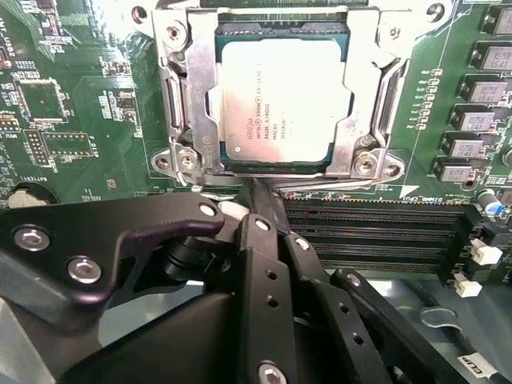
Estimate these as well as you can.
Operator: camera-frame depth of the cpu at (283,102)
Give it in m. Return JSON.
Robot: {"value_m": 0.128}
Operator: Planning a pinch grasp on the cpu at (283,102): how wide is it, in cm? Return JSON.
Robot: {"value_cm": 4.5}
